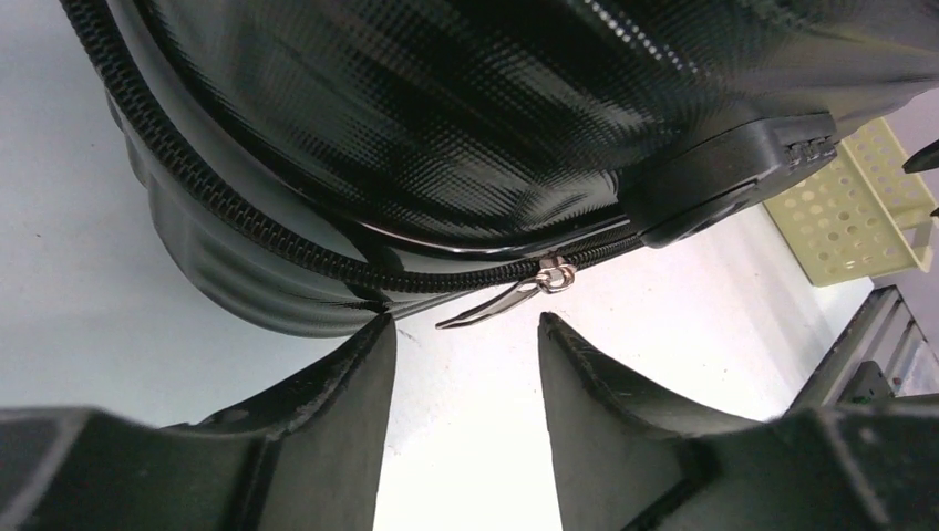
What is the depth value of the pale yellow basket seen at (855,224)?
42.6 centimetres
By how much, and which way, is the pale yellow basket seen at (855,224) off to the side of the gripper?
34.9 centimetres right
